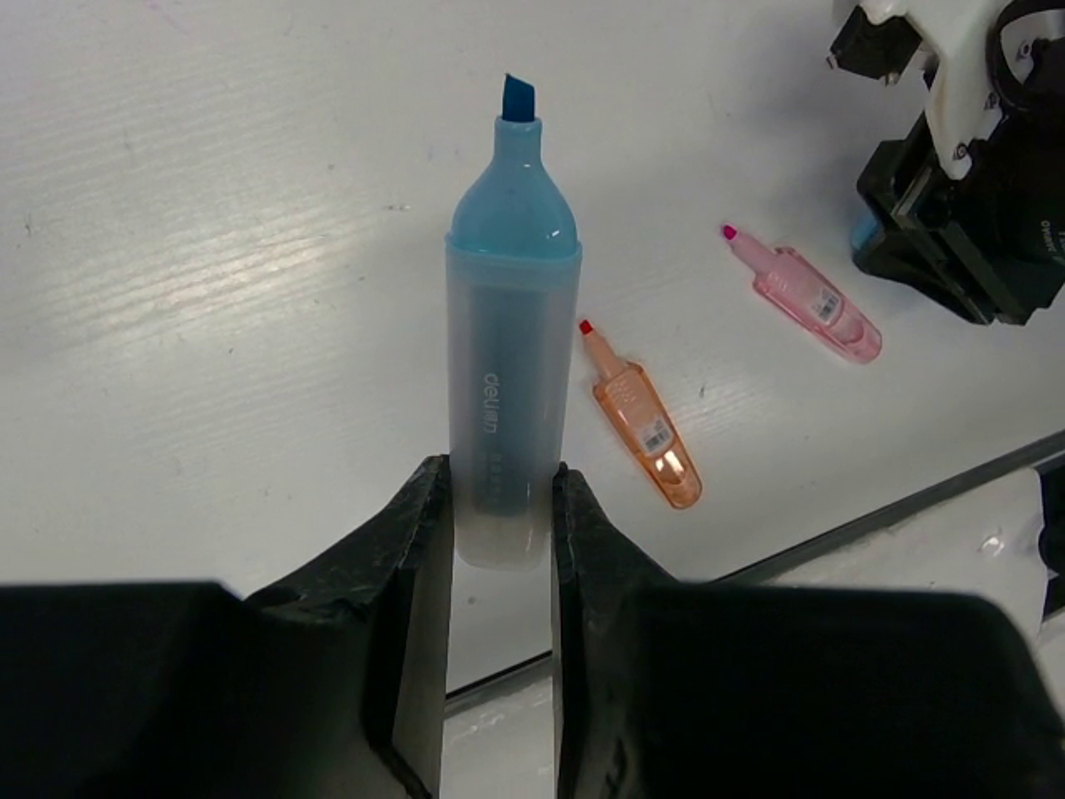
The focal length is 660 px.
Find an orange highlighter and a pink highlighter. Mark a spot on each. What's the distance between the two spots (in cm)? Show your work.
Orange highlighter: pixel (626, 395), depth ≈ 31.9 cm
Pink highlighter: pixel (789, 282), depth ≈ 32.8 cm
Difference across the image ≈ 10.2 cm
Depth difference = 32.8 - 31.9 = 0.9 cm
Distance = √(difference across the image² + depth difference²) = √(10.2² + 0.9²) = 10.2 cm
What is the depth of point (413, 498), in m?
0.116
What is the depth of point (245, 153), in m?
0.269
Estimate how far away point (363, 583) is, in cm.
8.0
